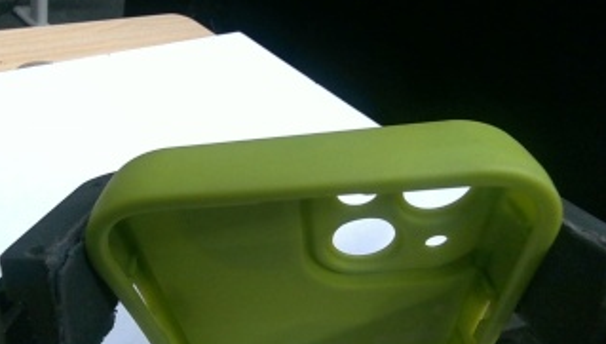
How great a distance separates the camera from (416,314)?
9.7 cm

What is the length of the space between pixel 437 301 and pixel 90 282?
0.073m

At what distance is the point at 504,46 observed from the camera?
0.709 metres

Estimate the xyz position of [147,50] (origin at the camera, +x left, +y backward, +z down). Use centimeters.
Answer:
(15.9, -40.6, -12.4)

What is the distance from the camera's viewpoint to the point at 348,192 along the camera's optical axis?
65 millimetres

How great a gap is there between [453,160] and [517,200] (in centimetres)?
1.8

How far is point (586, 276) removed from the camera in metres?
0.070

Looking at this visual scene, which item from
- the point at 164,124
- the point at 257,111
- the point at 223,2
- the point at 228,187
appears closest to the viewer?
the point at 228,187

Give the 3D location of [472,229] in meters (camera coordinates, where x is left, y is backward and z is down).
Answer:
(-0.034, -0.086, 0.012)

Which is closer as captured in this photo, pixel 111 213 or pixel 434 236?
pixel 111 213

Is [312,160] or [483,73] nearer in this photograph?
[312,160]

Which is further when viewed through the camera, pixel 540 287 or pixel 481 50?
pixel 481 50

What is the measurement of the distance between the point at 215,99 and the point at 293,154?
33.0 centimetres

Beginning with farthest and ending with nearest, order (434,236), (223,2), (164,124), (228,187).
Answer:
(223,2), (164,124), (434,236), (228,187)

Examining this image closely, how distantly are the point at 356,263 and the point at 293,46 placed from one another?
3.362 ft

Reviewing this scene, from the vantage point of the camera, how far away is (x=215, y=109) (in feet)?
1.218

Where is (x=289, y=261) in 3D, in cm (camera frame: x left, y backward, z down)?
(0.3, -8.4, 1.8)

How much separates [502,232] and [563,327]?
1.8 cm

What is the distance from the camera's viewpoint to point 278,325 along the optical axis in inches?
3.79

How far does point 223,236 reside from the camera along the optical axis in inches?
3.10

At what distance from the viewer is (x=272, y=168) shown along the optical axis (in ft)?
0.219

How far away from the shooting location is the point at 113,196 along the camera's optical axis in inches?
2.58
